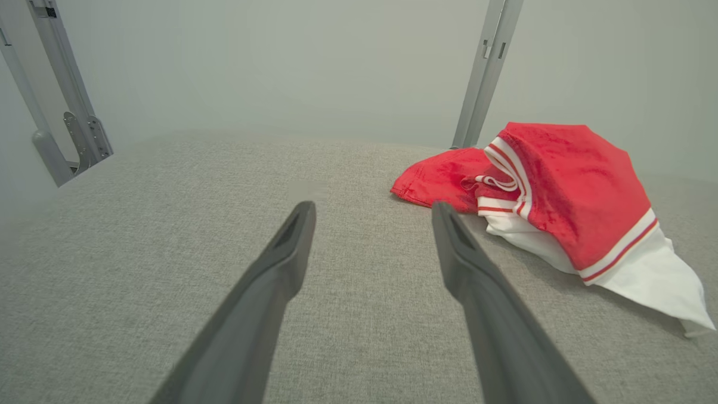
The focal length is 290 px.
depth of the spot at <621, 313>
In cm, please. approximately 20.8 cm
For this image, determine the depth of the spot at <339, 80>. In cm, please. approximately 60.7 cm
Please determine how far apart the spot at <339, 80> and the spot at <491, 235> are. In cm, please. approximately 47.5 cm
